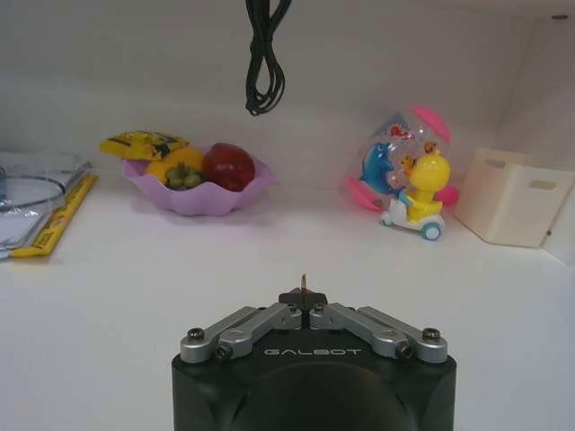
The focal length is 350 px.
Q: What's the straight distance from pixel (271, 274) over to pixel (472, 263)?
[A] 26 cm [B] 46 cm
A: A
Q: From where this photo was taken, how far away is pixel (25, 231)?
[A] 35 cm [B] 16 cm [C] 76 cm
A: A
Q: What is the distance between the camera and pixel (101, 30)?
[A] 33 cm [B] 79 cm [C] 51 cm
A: C
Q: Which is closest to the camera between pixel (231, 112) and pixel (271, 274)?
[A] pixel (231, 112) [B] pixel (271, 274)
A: B
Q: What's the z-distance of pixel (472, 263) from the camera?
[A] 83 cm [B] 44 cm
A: B
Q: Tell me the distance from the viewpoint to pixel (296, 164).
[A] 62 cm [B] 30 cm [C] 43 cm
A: A
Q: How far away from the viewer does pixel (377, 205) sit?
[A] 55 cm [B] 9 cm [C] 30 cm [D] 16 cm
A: A
